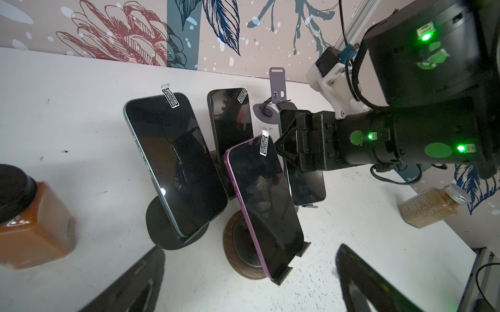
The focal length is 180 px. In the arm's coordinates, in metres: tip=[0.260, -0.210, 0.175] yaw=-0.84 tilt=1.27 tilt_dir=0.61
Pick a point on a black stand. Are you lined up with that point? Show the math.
Black stand: pixel (162, 229)
Going straight down, the gripper lands at: (198, 300)
Offset right in the image ≈ -0.061 m
Offset up in the image ≈ 0.068 m
Image right, in the arm's axes = (cos(yaw), sin(yaw)) = (cos(-0.84), sin(-0.84)) = (0.667, -0.745)
Image up, in the arm's axes = (-sin(yaw), cos(yaw)) = (0.745, 0.667)
Move = offset right × image right + offset up × image up = -0.061 × (0.667, -0.745) + 0.068 × (0.745, 0.667) = (0.010, 0.091) m
Target = tip + move = (0.260, -0.210) + (0.010, 0.091) = (0.270, -0.119) m
Length of the move = √(0.010² + 0.091²) = 0.092 m
Lined up (within 0.02 m)? 0.092 ≥ 0.02, so no
